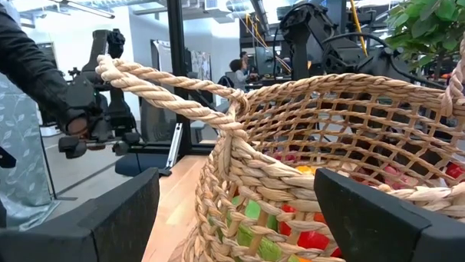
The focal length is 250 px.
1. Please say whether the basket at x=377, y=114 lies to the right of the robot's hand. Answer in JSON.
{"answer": true}
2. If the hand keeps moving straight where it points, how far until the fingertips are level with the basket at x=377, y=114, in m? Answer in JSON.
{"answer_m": 0.260}
